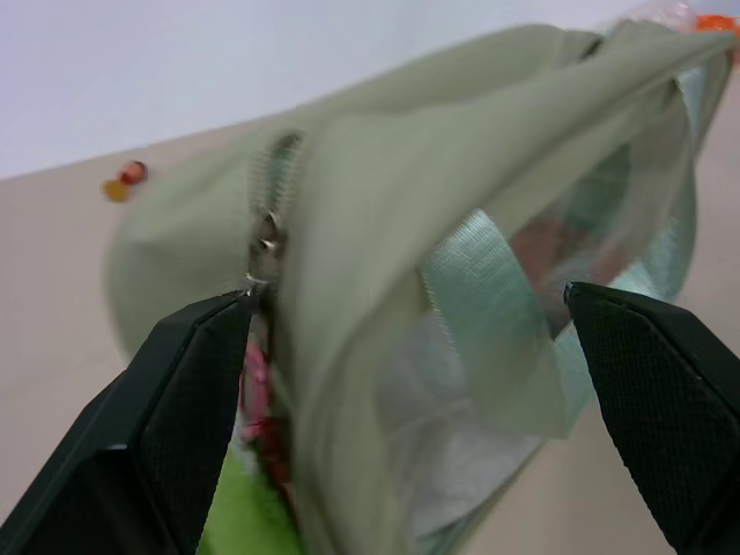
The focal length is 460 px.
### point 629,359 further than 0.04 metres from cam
Yes.

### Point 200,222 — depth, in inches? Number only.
4.0

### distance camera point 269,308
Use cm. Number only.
10.0

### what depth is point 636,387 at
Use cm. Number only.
7.8

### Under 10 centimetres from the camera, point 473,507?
No.

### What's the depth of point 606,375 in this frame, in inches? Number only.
3.5

